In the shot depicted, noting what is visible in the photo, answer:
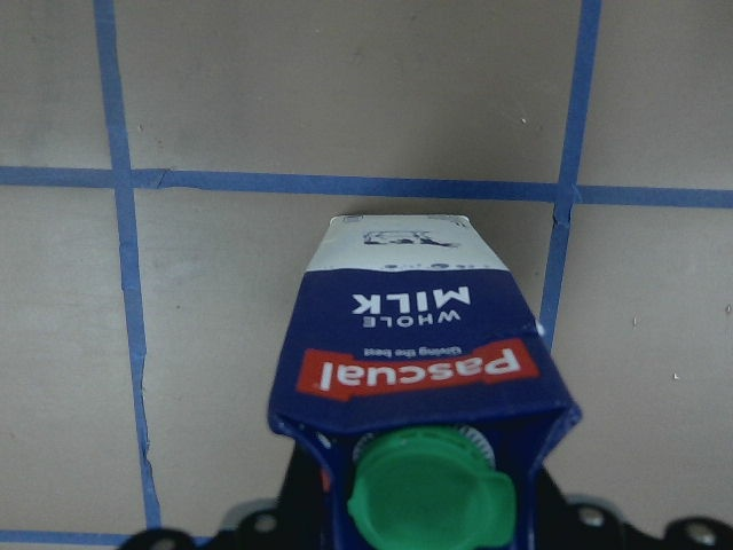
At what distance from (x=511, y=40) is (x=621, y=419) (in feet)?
0.759

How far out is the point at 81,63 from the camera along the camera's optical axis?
10.47 inches

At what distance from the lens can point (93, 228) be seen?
0.953 feet

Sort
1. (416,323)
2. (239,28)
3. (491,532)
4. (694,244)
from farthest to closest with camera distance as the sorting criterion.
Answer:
(694,244) → (239,28) → (416,323) → (491,532)

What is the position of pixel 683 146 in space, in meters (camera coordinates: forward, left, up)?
(0.280, -0.166, 0.068)

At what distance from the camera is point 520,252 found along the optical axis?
0.972 ft

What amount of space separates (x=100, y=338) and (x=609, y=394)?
0.305 meters

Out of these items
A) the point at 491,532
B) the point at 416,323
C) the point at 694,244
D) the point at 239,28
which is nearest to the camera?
the point at 491,532

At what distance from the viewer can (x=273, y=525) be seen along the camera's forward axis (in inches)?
4.26

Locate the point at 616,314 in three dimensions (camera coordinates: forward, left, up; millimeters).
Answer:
(307, -143, -23)

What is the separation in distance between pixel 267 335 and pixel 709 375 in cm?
26.5

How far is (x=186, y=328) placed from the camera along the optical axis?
0.308 metres

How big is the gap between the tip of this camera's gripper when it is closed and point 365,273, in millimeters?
64

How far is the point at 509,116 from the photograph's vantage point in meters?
0.275

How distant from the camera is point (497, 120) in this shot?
0.275 metres

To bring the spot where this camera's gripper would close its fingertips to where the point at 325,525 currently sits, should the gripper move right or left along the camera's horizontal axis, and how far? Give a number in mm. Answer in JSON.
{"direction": "left", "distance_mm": 22}

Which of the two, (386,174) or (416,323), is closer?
(416,323)

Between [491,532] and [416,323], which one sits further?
[416,323]

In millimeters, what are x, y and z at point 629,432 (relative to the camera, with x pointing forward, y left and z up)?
(331, -162, -98)

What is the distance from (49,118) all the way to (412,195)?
7.57 inches

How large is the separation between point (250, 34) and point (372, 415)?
21.5 centimetres

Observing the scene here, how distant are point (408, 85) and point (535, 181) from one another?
0.084m

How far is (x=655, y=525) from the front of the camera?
35.2cm

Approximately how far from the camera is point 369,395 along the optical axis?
0.414 feet

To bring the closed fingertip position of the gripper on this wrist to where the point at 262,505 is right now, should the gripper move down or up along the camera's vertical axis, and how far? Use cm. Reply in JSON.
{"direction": "down", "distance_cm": 9.2}

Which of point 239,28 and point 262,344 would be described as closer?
point 239,28

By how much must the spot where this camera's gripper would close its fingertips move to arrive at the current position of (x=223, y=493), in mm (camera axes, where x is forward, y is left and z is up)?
(182, 105, -83)
